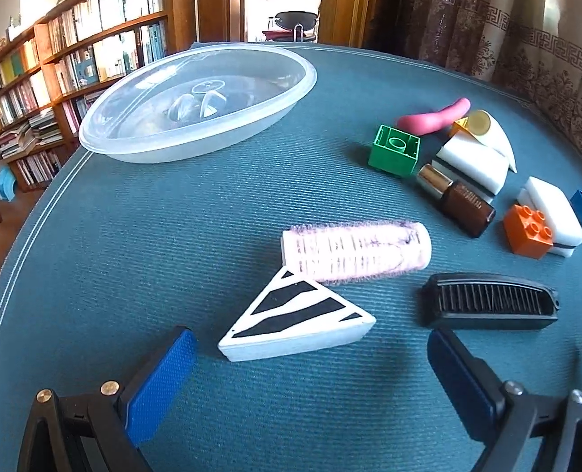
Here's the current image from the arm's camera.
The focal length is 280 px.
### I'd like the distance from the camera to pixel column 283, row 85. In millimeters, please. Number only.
250

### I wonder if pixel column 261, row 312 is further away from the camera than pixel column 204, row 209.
No.

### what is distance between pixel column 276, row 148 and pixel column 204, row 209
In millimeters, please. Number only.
74

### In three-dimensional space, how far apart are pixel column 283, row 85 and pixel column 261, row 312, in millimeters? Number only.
237

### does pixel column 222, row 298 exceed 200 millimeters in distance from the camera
No.

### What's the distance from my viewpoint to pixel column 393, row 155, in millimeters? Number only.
167

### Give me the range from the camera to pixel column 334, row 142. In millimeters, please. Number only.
204

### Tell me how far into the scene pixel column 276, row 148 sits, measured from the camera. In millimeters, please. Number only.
198

